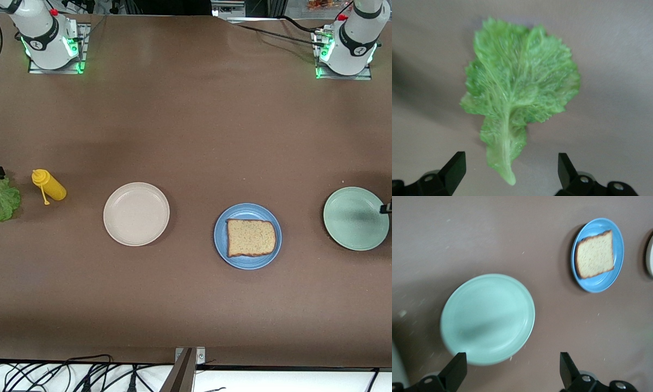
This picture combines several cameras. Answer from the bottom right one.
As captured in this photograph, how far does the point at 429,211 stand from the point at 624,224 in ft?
1.747

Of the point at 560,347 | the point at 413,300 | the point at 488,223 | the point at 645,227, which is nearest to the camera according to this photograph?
the point at 413,300

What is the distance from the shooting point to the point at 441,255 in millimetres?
296

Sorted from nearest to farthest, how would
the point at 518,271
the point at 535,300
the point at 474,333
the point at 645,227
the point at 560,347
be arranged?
1. the point at 474,333
2. the point at 518,271
3. the point at 535,300
4. the point at 560,347
5. the point at 645,227

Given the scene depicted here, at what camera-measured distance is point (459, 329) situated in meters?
0.327

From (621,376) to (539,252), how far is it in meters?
0.632

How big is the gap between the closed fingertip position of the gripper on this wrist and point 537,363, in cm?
31.2

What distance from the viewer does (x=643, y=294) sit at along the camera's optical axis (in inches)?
23.78

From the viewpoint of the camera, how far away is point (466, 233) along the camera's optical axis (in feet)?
1.011

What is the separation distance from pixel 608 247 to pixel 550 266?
0.184m

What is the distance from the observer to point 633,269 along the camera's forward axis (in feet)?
1.806

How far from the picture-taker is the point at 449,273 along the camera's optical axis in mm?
308

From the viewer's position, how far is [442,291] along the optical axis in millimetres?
309

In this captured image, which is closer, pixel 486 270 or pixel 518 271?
pixel 486 270

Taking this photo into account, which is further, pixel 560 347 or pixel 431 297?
pixel 560 347

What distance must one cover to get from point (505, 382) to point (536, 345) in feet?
0.407

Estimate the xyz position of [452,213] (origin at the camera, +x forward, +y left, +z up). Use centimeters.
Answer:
(29.2, 13.3, 15.2)

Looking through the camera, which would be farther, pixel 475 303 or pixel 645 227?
pixel 645 227

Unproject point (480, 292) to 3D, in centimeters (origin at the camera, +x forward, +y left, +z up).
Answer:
(33.3, 9.2, 0.6)

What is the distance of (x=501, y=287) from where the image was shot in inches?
13.71

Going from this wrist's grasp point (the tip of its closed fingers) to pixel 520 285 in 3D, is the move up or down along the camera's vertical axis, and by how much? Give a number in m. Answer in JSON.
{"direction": "up", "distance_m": 0.085}

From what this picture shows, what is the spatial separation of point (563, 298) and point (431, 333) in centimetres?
32.9

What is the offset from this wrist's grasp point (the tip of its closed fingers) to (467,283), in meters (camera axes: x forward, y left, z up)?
(0.140, 0.098, 0.086)

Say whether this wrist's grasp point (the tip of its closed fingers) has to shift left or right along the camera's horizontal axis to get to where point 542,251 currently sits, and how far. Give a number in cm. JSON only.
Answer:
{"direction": "right", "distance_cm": 5.5}

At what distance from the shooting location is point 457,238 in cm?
30.3

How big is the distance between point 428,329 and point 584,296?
41.0cm

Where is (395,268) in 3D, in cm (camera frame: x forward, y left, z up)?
(27.1, 22.2, 4.7)
